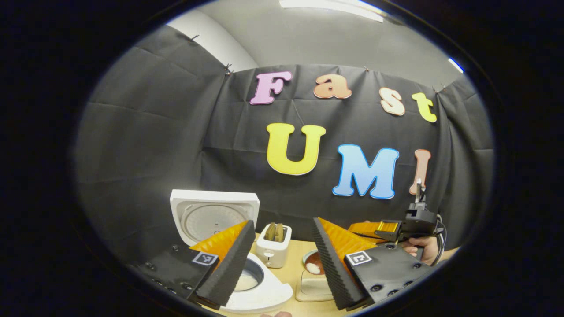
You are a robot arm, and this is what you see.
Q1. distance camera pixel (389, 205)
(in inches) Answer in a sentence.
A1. The distance from the camera to pixel (389, 205) is 24.8 inches.

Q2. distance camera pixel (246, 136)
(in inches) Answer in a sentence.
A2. The distance from the camera to pixel (246, 136) is 35.7 inches.

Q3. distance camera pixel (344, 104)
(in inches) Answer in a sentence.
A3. The distance from the camera to pixel (344, 104) is 29.9 inches.

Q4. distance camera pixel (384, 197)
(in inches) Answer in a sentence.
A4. The distance from the camera to pixel (384, 197) is 24.9 inches.

